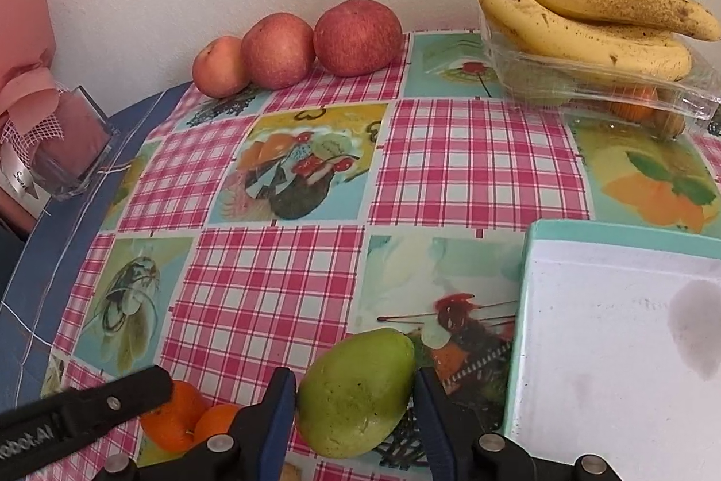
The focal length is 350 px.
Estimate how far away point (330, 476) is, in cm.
14.6
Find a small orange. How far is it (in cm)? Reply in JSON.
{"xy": [216, 419], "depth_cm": 14.0}
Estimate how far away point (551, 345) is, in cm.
13.5
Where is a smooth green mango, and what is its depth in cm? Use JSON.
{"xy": [354, 393], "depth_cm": 10.8}
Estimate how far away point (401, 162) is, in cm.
20.6
